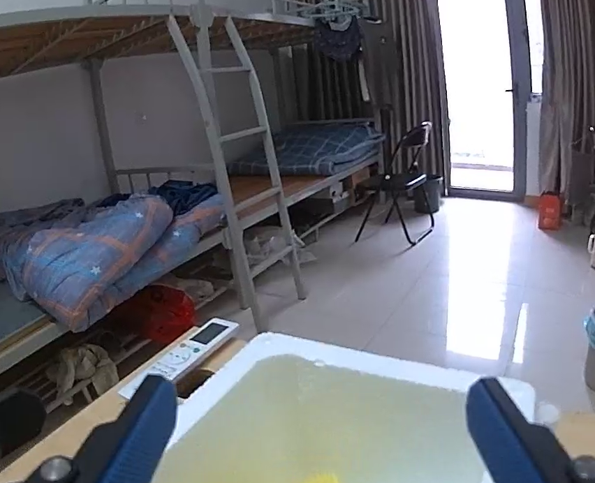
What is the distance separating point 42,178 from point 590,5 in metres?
3.87

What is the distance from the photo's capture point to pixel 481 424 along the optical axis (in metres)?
0.10

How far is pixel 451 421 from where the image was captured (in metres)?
0.21

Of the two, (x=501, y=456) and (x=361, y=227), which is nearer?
(x=501, y=456)

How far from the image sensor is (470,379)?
8.24 inches

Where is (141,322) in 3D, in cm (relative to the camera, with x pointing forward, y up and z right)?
(180.7, -35.6, -70.2)

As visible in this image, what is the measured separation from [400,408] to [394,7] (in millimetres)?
3667

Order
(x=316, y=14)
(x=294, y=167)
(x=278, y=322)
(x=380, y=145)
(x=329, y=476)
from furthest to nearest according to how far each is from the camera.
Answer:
(x=380, y=145), (x=294, y=167), (x=316, y=14), (x=278, y=322), (x=329, y=476)

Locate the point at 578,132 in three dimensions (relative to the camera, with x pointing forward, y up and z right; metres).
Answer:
(2.633, 0.848, 2.083)

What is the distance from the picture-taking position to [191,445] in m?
0.20

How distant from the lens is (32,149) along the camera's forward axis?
2032 millimetres

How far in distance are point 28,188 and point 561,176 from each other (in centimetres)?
363.0

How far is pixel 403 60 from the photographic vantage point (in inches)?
130.06

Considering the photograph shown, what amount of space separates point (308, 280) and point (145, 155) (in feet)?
4.57

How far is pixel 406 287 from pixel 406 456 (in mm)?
2021

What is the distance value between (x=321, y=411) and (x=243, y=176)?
276.0 centimetres

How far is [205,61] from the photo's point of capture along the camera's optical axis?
175.7 centimetres

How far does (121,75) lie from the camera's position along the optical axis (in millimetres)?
2478

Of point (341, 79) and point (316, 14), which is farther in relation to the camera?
point (341, 79)

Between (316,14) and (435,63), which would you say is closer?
(316,14)

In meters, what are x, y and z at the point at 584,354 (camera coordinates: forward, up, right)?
(1.418, -0.452, 1.170)

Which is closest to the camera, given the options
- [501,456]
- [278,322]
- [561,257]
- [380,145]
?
[501,456]

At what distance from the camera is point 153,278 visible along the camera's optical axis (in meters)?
1.59
